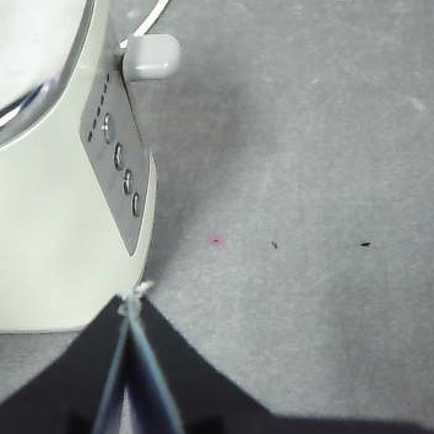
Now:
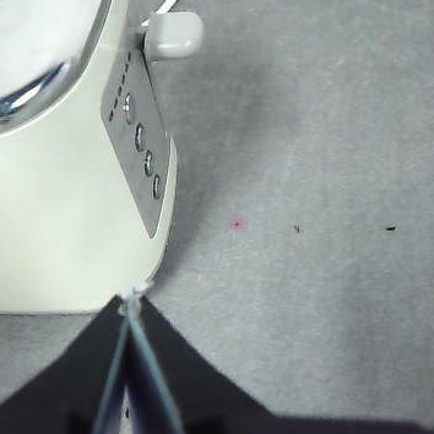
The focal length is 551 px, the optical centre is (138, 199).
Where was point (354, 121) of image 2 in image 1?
[329, 139]
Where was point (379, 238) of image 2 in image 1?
[354, 254]
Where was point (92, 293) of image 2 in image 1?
[72, 311]
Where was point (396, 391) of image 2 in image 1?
[373, 405]
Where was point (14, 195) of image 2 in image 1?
out of view
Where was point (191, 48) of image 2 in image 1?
[169, 69]
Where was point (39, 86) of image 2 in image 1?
[19, 107]
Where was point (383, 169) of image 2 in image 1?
[357, 186]
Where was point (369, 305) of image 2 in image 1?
[346, 320]
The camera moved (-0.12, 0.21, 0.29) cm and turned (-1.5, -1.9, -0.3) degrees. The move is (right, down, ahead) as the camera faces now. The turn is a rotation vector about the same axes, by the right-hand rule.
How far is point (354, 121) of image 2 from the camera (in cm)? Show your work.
Same point in image 1: (329, 139)
Lens distortion: small
Without the rotation = (329, 139) rotated by (1.5, 1.9, 0.3) degrees = (351, 125)
Disparity in y = 125 - 121 = 4 px, too small to triangulate
Depth by eye ≈ 38.4 cm
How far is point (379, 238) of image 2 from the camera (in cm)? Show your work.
Same point in image 1: (354, 254)
Lens distortion: small
Without the rotation = (354, 254) rotated by (1.5, 1.9, 0.3) degrees = (375, 241)
Disparity in x = 375 - 379 = -4 px, too small to triangulate
Depth by eye ≈ 33.1 cm
